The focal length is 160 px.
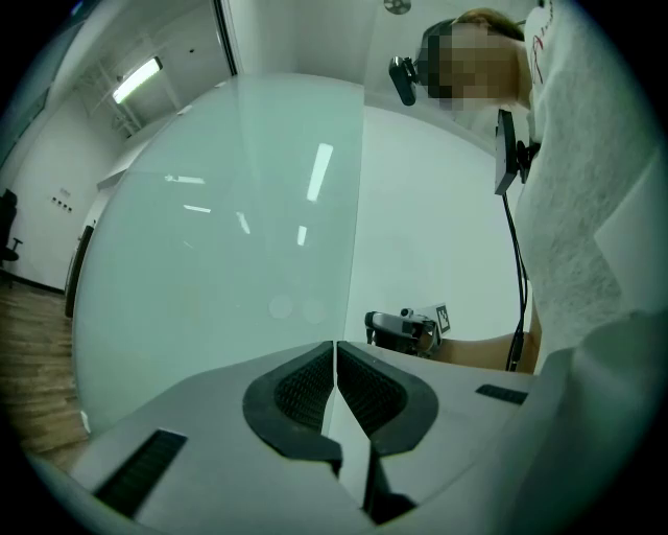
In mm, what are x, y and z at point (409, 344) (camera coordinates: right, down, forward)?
(132, 138, 244)

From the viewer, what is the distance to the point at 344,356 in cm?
9.3

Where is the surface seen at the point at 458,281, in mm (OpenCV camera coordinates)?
(463, 60, 496)

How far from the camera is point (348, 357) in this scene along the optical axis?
9.0 centimetres

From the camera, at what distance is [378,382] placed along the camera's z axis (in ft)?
0.22

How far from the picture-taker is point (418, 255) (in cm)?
50.2

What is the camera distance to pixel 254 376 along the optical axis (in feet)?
0.20

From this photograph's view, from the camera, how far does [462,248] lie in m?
0.52

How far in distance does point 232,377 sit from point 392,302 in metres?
0.49

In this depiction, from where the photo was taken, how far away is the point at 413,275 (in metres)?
0.49

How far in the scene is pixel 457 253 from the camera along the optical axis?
514 millimetres

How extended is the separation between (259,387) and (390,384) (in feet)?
0.19

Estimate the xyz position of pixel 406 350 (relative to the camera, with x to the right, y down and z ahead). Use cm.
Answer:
(12.9, 15.2, 24.7)

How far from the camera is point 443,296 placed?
48.4 cm

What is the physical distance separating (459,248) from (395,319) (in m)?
0.50
